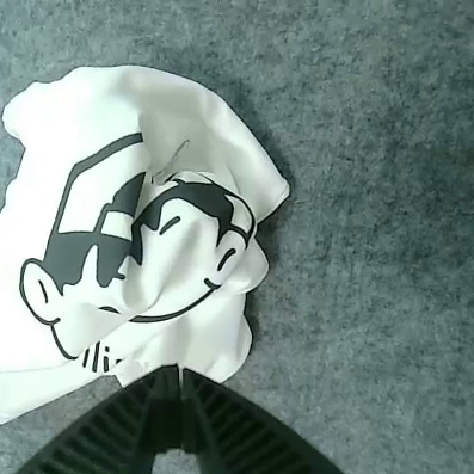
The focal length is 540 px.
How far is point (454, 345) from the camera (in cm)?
25.2
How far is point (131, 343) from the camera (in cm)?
24.7
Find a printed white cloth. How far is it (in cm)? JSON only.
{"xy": [119, 259], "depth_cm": 19.0}
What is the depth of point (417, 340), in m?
0.254
